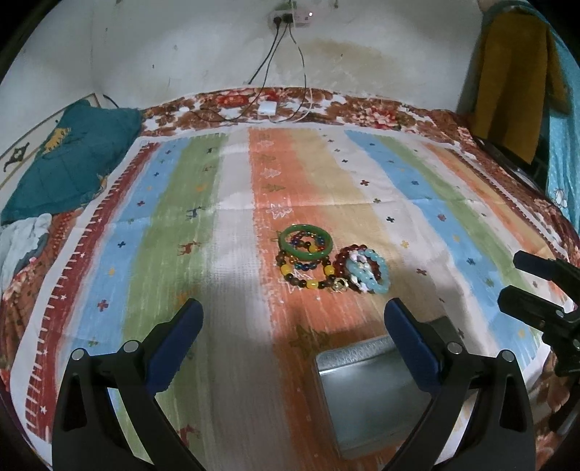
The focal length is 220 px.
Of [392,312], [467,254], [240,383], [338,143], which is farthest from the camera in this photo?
[338,143]

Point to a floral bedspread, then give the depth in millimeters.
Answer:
[363, 109], 836 millimeters

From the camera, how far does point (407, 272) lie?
295 millimetres

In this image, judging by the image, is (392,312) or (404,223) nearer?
(392,312)

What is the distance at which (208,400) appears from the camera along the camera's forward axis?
0.522 feet

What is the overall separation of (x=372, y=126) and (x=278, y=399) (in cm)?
90.6

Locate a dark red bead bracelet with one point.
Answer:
[344,254]

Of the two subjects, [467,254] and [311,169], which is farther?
[311,169]

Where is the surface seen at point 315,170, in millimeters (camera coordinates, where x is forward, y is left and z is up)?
(481, -49, 155)

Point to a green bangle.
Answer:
(305, 242)

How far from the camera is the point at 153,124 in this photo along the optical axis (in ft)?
2.148

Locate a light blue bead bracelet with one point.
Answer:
[373,279]

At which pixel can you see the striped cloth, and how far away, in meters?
(232, 254), 0.298 meters

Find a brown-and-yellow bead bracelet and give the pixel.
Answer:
(314, 283)

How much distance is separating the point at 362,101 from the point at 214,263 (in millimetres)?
1010

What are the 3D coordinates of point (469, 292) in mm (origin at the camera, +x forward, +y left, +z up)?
(263, -276, -83)

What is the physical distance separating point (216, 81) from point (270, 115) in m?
0.373

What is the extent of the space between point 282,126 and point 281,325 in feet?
2.106

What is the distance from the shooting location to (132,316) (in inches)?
8.32

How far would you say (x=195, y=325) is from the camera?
96mm

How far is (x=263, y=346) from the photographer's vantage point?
0.211 m

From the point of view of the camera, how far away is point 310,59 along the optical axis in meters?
0.774

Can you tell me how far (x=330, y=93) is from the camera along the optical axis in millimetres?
855
